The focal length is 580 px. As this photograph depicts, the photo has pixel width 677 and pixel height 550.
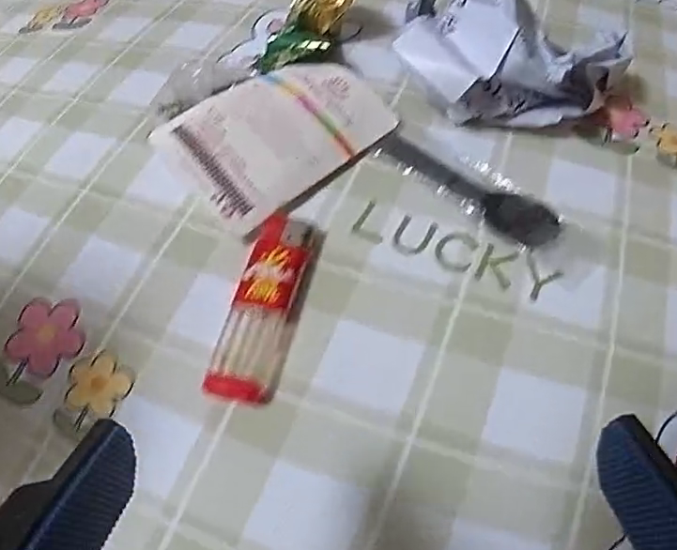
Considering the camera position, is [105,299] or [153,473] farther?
[105,299]

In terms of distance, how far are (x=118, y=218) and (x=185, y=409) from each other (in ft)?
0.366

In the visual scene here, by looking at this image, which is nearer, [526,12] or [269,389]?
[269,389]

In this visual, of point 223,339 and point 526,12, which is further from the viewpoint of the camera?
point 526,12

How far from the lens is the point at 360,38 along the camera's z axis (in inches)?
13.79

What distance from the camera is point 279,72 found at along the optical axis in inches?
11.51

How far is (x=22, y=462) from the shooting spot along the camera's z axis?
20.1cm

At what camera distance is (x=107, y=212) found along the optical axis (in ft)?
0.903

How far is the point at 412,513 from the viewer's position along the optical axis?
185mm

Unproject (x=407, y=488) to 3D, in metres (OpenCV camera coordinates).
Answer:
(0.023, 0.074, 0.191)

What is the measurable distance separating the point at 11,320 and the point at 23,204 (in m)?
0.077

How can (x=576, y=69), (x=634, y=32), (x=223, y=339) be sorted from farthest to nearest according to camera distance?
(x=634, y=32) → (x=576, y=69) → (x=223, y=339)

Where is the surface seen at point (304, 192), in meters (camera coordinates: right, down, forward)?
(-0.016, -0.039, 0.273)

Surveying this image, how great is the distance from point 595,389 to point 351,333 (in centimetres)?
9.9

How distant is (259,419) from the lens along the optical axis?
0.210 metres

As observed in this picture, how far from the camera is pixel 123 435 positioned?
0.354ft

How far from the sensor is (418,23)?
280mm

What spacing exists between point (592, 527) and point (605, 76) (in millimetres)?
226

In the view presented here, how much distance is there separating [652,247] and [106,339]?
0.249 m

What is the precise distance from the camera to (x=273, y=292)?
0.228m

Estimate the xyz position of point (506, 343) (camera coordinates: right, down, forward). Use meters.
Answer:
(0.066, 0.027, 0.221)

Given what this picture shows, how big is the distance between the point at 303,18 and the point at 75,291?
205mm

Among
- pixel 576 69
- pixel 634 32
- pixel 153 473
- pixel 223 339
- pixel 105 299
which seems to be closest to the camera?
pixel 153 473
